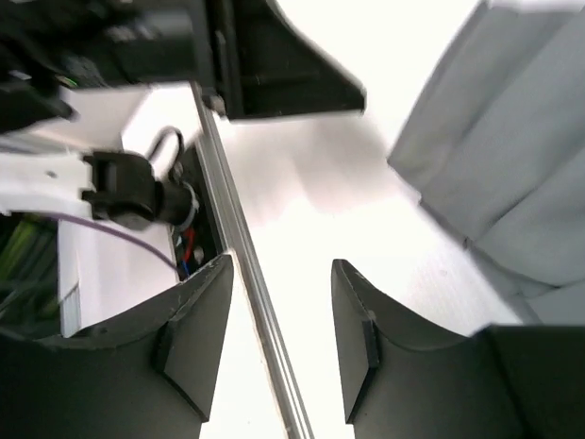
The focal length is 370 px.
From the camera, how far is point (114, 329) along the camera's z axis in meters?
0.076

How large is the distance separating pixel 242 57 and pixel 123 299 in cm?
54.7

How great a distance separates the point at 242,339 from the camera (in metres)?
0.434

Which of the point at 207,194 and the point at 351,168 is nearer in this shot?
the point at 351,168

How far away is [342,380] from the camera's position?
11.6 cm

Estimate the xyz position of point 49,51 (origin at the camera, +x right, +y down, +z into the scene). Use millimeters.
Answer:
(-158, -109, 242)

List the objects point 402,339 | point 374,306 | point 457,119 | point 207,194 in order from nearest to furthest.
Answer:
point 402,339, point 374,306, point 457,119, point 207,194

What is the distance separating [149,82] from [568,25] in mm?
292

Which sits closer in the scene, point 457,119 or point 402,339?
point 402,339

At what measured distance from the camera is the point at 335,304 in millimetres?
136

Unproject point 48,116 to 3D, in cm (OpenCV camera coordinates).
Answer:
(-18.0, -7.6, 27.3)

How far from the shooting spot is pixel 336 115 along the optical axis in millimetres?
402

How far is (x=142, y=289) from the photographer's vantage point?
610mm

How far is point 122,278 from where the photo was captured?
0.664m

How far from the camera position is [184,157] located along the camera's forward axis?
59.6cm

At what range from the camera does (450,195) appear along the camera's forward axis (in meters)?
0.296

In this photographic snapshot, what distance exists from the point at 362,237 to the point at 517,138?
0.150 meters

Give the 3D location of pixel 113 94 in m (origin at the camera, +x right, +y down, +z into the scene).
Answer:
(-0.358, -0.249, 0.742)

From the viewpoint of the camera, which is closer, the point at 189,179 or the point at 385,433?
the point at 385,433

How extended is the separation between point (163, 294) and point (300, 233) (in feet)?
1.009

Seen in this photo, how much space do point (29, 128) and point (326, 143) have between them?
26.8cm

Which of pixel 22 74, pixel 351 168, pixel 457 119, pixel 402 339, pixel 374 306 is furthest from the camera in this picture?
pixel 351 168

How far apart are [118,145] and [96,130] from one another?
0.167ft
